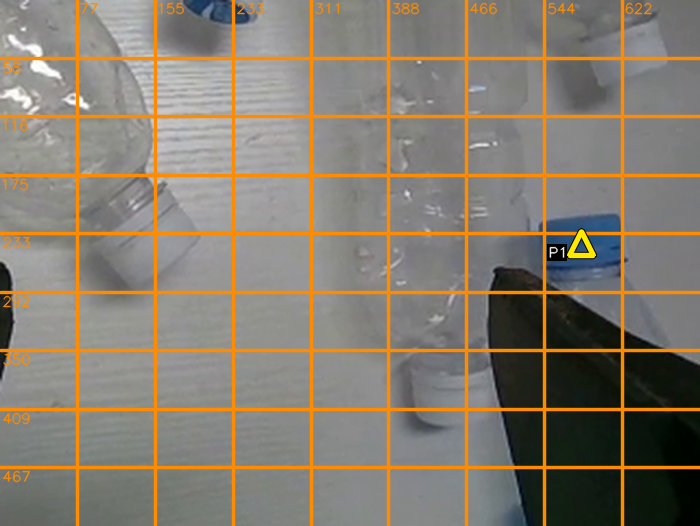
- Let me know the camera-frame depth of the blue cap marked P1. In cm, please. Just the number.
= 33.5
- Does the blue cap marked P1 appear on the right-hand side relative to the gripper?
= Yes
